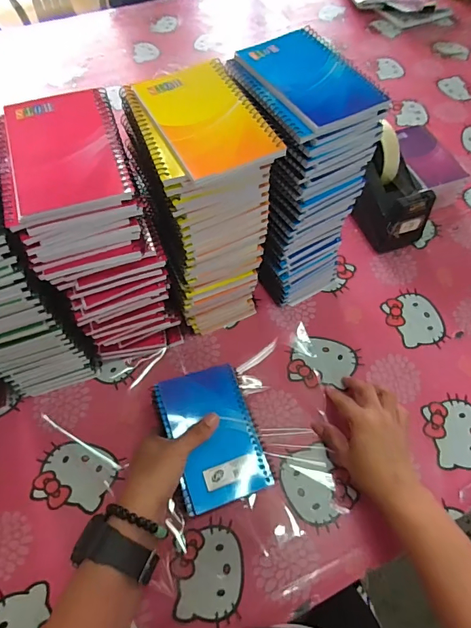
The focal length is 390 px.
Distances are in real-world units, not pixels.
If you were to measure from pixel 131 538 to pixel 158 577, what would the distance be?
112mm

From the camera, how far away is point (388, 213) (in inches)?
21.84

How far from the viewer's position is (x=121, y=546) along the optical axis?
0.317 metres

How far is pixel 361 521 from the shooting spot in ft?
1.381

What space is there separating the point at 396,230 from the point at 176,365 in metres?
0.357

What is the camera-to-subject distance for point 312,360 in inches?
20.11

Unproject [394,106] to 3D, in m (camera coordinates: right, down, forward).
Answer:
(0.309, -0.404, 0.768)

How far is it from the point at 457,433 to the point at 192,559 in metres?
0.333

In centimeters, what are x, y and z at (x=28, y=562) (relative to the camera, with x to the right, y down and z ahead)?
(-21.0, 25.2, 40.0)

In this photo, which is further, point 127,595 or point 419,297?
point 419,297

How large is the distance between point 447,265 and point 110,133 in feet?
1.639

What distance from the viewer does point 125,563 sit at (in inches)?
12.33

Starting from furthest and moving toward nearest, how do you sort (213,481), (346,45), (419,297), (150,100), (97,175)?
(346,45), (419,297), (213,481), (150,100), (97,175)

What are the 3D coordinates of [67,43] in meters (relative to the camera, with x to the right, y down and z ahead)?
(-0.382, -0.615, 0.898)

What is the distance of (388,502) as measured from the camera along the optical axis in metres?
0.369

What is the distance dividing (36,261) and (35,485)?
268mm

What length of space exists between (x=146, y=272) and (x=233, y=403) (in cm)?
16.5

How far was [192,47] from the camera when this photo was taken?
86.1cm

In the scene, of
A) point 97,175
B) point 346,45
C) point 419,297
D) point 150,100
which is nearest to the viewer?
point 97,175

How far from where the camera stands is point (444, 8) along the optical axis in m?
0.938

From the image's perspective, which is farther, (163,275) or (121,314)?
(121,314)

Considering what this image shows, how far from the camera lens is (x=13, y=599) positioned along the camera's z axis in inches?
15.30
